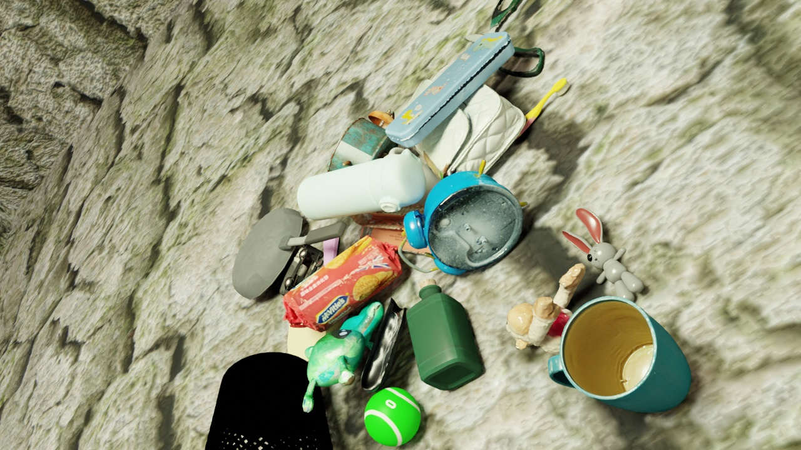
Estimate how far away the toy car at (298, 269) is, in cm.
93.8
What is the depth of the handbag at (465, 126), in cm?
80.2
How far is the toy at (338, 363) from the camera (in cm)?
72.7
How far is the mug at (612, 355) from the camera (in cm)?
50.1
